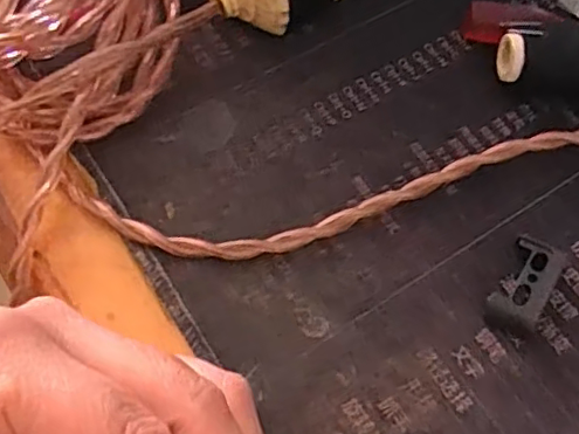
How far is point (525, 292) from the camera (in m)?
0.259
